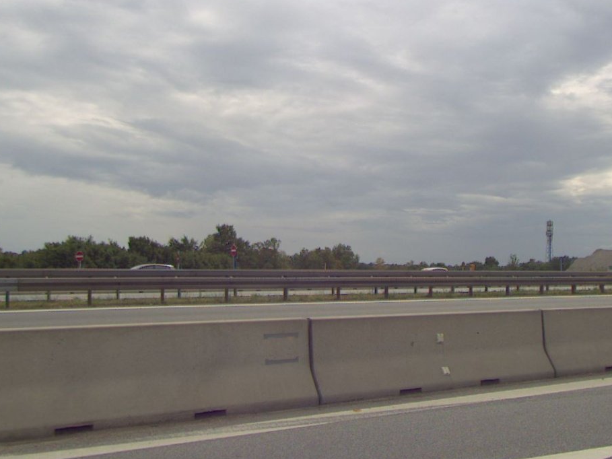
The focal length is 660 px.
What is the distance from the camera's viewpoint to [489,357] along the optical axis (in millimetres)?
7973

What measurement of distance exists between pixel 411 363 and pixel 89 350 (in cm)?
349

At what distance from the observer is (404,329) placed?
292 inches

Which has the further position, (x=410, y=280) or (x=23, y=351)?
(x=410, y=280)

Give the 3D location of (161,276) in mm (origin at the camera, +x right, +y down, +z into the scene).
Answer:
(-4004, 1263, 18377)

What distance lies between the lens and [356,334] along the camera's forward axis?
7.09 meters

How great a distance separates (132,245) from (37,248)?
10443 millimetres

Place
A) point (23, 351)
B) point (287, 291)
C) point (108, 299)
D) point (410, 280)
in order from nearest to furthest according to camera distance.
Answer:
point (23, 351) → point (108, 299) → point (287, 291) → point (410, 280)

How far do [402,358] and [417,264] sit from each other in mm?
19609

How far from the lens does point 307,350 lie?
22.1ft

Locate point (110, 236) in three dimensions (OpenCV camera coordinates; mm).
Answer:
(-18701, 653, 63647)

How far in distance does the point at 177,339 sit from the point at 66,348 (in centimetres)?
96

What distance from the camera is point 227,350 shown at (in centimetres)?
623

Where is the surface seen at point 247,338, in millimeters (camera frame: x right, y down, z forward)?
(-566, 1021, 6387)

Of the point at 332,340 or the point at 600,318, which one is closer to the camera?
the point at 332,340

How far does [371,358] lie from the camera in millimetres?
7157

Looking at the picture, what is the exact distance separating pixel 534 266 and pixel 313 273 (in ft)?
45.9

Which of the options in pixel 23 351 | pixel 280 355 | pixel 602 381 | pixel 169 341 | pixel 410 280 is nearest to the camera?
pixel 23 351

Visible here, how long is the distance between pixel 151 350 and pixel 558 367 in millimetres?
5303

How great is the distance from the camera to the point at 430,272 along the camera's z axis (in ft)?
90.6

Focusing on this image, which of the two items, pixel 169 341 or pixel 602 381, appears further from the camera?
pixel 602 381

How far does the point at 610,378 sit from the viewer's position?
26.4 feet

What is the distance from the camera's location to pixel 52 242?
5309cm
